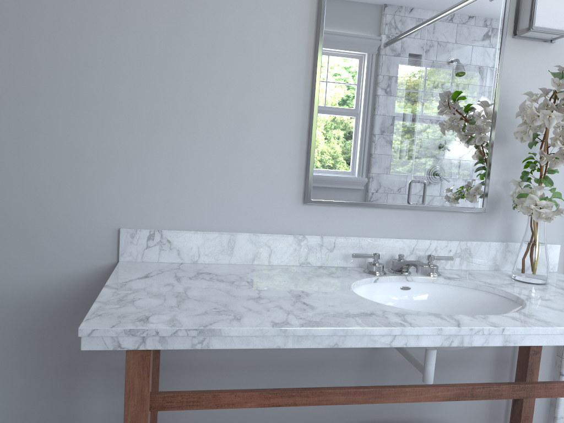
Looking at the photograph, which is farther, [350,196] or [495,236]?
[495,236]

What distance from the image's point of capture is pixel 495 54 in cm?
176

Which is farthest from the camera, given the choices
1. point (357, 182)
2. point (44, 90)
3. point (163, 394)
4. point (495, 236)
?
point (495, 236)

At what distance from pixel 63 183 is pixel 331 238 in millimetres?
912

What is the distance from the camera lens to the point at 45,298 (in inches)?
62.7

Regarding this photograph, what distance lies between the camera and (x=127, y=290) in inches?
50.6

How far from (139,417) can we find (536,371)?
1.52 meters

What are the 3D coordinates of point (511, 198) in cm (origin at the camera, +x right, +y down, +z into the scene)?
(83, -5, 177)

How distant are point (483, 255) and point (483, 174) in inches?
12.2

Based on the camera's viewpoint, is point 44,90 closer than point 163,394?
No

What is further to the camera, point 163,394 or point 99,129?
point 99,129

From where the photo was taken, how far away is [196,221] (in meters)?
1.66

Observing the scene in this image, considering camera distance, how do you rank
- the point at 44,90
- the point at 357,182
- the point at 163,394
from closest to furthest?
the point at 163,394 → the point at 44,90 → the point at 357,182

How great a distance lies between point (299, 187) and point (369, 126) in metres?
0.32

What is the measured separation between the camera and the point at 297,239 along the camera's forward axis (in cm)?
171

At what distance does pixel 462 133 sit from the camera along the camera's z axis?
177 centimetres

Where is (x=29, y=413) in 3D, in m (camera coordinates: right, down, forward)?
(-0.84, 0.67, 1.63)

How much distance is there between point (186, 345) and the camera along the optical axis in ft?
3.45

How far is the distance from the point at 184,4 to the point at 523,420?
1.95 metres

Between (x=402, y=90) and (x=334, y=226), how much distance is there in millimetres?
533

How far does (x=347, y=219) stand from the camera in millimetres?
1757

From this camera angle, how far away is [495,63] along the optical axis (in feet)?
5.79

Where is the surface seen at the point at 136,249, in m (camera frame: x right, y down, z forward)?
(-0.48, 0.13, 1.61)
